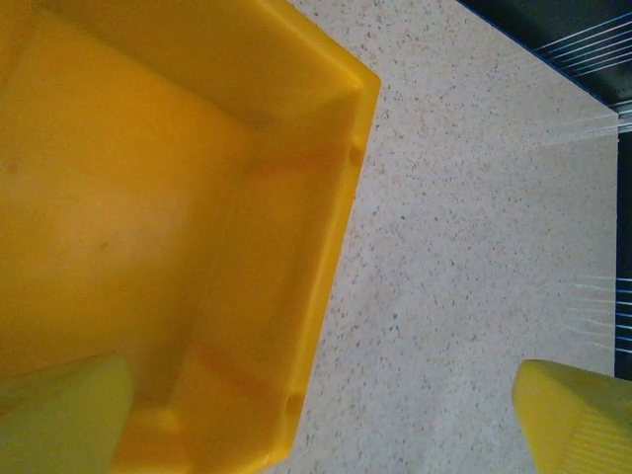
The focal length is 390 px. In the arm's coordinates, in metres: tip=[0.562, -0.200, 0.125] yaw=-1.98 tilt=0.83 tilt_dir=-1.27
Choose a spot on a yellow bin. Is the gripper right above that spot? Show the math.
Yellow bin: at (148, 198)
Going straight down, the gripper lands at: (174, 317)
Gap right in the picture ≈ -0.012 m
Gap up in the picture ≈ 0.054 m
Picture right, in the arm's axes = (cos(yaw), sin(yaw)) = (cos(-1.98), sin(-1.98)) = (-0.398, -0.917)
Picture up, in the arm's axes = (-sin(yaw), cos(yaw)) = (0.917, -0.398)
Move = gap right · picture right + gap up · picture up = -0.012 · (-0.398, -0.917) + 0.054 · (0.917, -0.398) = (0.054, -0.010) m
Goal = tip + move = (0.562, -0.200) + (0.054, -0.010) = (0.616, -0.210) m
Distance to move = √(0.054² + (-0.010)²) = 0.055 m
Lined up (within 0.02 m)? 0.055 ≥ 0.02, so no
